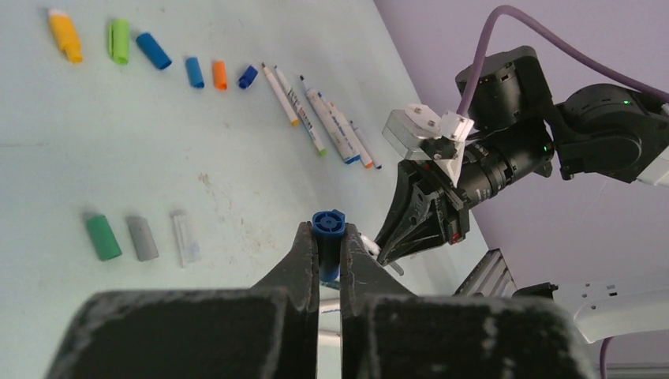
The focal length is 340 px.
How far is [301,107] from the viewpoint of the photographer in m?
0.440

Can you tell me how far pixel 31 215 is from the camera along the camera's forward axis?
211 millimetres

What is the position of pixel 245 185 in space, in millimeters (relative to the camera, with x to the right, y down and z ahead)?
(-92, -4, 340)

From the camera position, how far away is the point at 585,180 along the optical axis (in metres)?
0.670

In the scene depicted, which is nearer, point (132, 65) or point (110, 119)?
point (110, 119)

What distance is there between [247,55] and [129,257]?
0.276 meters

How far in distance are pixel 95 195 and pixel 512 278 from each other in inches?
32.63

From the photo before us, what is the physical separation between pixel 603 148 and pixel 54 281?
1.356 ft

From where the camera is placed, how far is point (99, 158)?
0.252m

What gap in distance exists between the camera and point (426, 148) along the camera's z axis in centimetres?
26.0

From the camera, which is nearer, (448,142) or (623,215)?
(448,142)

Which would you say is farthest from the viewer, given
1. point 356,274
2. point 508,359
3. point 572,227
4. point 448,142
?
point 572,227

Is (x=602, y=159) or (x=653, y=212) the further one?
(x=653, y=212)

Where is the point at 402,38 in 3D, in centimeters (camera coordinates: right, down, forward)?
(16.2, -37.4, 83.1)

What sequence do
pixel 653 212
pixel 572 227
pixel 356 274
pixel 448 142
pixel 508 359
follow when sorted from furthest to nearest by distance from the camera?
1. pixel 572 227
2. pixel 653 212
3. pixel 448 142
4. pixel 356 274
5. pixel 508 359

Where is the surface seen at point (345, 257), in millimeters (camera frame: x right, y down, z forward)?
(2, 21, 104)

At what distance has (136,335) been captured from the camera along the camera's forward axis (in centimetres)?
3.2

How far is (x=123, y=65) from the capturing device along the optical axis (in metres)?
0.292

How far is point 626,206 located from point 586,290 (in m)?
0.325

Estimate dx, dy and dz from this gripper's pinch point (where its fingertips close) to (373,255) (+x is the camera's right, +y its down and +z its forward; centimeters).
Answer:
(4.2, 5.3, 21.8)

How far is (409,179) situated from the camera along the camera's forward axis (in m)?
0.316

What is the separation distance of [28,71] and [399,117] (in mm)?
272

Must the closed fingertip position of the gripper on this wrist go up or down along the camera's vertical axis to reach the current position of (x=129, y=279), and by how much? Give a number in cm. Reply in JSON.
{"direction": "down", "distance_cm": 4.6}

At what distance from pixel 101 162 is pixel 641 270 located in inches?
34.46

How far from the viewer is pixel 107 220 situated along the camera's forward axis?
9.25 inches

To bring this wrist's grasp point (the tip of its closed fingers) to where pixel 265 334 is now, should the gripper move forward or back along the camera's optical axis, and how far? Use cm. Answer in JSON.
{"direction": "back", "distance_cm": 11.2}

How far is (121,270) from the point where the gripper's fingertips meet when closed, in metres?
0.177
